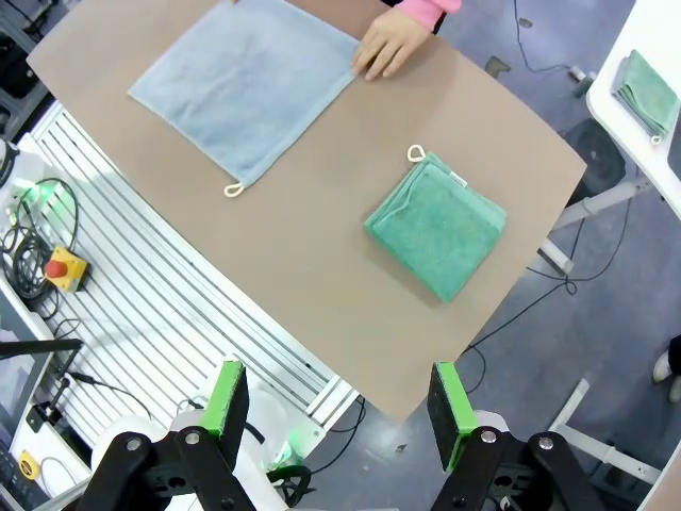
The distance between the lens and the spot at pixel (149, 122) is 24.3 inches.
A string stretched from the spot at pixel (161, 236) to the spot at pixel (76, 65) would measure 18.1 inches.
Between the spot at pixel (537, 331) and the spot at pixel (43, 165), the one closer to the camera is the spot at pixel (43, 165).
Out of the spot at pixel (46, 362) and the spot at pixel (596, 379), closest to the camera is the spot at pixel (46, 362).
Relative to the camera, the spot at pixel (161, 236) sits at a depth of 28.8 inches.
Straight-line distance, the spot at pixel (149, 122) to the spot at pixel (537, 331): 61.0 inches.
The estimated depth of the spot at pixel (76, 65) from the camera is 24.9 inches.
The spot at pixel (596, 379) and the spot at pixel (43, 165) sit about 85.7 inches from each other.
